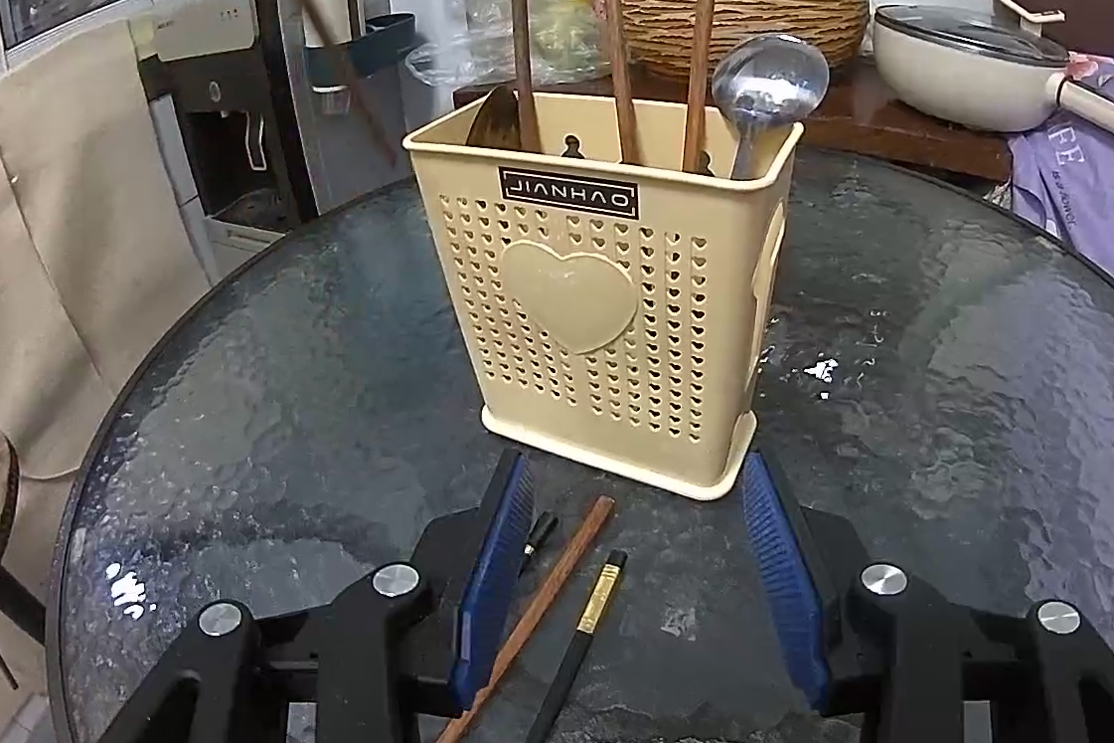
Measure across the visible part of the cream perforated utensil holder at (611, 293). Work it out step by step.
Physical size: about 16.8 cm
Edges: (553, 452), (608, 100)
Size in pixels = sqrt((608 - 553)^2 + (452 - 100)^2) = 356 px
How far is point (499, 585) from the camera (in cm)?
8.7
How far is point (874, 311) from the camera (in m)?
0.386
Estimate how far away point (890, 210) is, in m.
0.509
